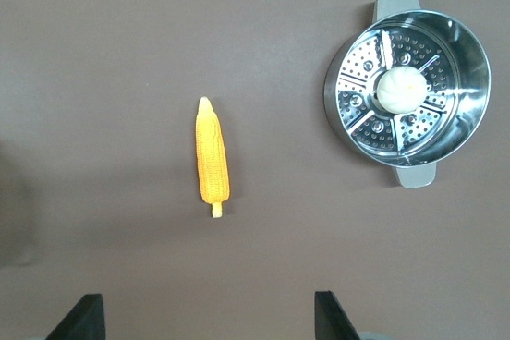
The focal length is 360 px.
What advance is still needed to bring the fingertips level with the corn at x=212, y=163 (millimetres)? 435
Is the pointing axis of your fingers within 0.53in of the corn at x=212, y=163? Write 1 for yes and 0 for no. 0
